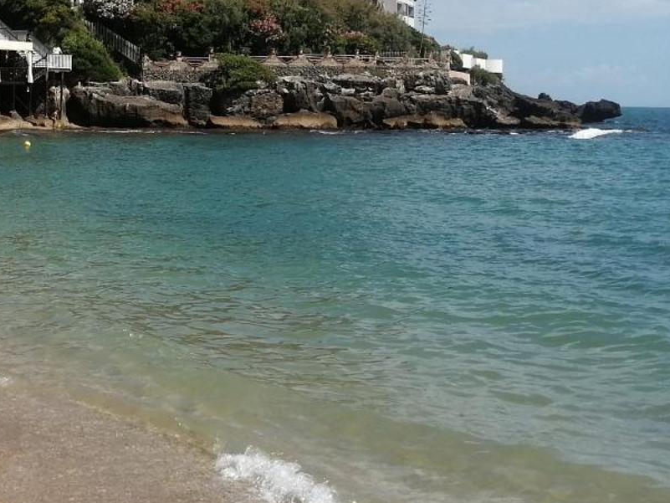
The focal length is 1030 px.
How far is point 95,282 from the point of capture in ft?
50.3

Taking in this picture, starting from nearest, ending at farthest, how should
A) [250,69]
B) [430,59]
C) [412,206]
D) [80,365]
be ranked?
[80,365] < [412,206] < [250,69] < [430,59]

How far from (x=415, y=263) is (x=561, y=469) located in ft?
32.8

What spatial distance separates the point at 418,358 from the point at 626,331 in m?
3.43

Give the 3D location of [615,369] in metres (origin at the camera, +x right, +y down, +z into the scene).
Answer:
(3.00, 1.23, 12.02)

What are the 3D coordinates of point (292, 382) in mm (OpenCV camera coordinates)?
(-456, 1287, 10744)

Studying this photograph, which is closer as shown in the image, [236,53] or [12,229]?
[12,229]

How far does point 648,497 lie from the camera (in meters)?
8.24

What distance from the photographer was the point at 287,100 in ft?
212

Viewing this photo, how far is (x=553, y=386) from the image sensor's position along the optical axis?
11108 millimetres

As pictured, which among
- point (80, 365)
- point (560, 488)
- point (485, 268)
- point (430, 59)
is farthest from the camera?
point (430, 59)

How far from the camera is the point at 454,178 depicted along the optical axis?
3676 cm

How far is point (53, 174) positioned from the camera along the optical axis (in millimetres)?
32259

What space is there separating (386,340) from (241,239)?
8.33 meters

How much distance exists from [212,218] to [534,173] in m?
19.4

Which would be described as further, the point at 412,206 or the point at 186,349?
the point at 412,206

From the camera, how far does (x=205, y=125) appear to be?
6088 cm

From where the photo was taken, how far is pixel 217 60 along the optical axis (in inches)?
2504

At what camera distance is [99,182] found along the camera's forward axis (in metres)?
30.6

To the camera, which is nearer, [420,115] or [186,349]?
[186,349]

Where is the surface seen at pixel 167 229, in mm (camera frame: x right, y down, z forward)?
(-3497, -459, 21465)

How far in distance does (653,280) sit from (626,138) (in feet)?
182

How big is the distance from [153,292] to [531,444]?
7.19 metres
